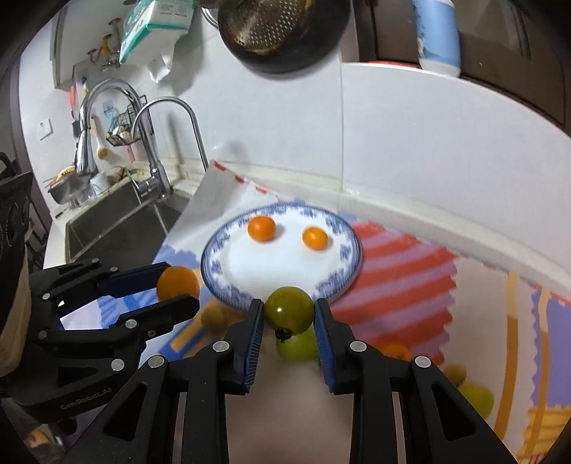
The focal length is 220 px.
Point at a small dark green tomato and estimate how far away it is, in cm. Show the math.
Pixel: (288, 309)
Opposite edges: (269, 323), (310, 298)
Apparent size = sqrt((310 - 269)^2 + (323 - 298)^2) = 48 px
True size ≈ 2.6 cm
Depth = focal length * true size / apparent size = 220 * 2.6 / 48 = 11.9 cm
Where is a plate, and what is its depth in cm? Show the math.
Pixel: (241, 270)
Opposite edges: (201, 261), (360, 246)
Apparent size = sqrt((360 - 201)^2 + (261 - 246)^2) = 160 px
True size ≈ 21.8 cm
Depth = focal length * true size / apparent size = 220 * 21.8 / 160 = 30.0 cm
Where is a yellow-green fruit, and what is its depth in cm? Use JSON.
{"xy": [455, 372], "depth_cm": 13.2}
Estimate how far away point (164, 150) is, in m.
0.610
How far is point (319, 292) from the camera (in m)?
0.238
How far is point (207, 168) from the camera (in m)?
0.363
